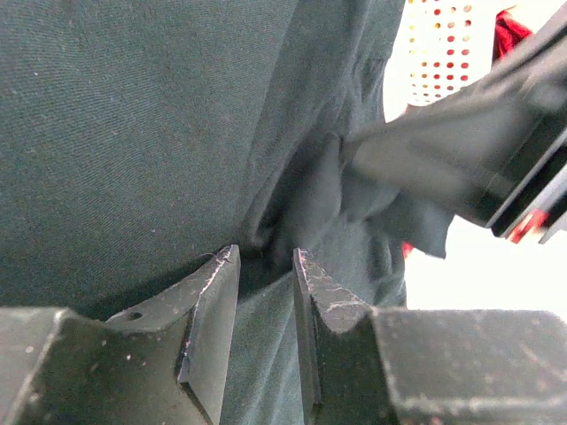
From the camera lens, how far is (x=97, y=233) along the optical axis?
0.092m

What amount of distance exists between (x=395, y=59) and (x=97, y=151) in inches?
13.17

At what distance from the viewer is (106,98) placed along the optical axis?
0.089m

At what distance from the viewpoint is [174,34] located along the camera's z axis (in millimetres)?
105

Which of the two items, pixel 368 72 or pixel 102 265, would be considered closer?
pixel 102 265

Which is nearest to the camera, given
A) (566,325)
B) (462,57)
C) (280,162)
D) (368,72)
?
(566,325)

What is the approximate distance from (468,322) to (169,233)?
0.317 feet

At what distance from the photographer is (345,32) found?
0.187m

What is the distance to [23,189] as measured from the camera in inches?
3.03

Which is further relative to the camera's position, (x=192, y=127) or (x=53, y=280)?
(x=192, y=127)

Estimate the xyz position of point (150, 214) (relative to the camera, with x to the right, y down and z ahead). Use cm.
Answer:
(-3.9, 0.0, 10.6)

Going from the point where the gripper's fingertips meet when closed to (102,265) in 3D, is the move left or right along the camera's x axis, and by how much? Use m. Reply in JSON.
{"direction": "left", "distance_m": 0.043}

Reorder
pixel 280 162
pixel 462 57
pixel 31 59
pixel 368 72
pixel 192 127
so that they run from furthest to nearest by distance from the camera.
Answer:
pixel 462 57 → pixel 368 72 → pixel 280 162 → pixel 192 127 → pixel 31 59

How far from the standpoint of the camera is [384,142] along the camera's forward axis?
16.9cm

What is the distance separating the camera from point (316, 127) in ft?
0.616

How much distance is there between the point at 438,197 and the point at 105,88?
0.498 ft

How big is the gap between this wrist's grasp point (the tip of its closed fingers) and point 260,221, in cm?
1.7

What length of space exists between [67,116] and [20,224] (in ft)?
0.089

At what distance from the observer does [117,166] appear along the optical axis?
0.094m

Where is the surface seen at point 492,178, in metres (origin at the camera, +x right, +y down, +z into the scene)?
(0.099, -0.017, 0.159)

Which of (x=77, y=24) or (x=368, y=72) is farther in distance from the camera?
(x=368, y=72)

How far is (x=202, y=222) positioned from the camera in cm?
12.7

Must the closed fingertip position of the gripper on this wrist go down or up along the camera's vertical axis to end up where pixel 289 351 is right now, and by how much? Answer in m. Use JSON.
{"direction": "down", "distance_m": 0.060}

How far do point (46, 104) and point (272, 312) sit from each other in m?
0.128

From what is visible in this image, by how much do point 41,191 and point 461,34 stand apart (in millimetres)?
365

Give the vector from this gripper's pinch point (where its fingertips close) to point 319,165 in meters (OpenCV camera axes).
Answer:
(0.028, -0.043, 0.033)

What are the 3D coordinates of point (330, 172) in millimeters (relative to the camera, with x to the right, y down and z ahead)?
(29, -23, 184)
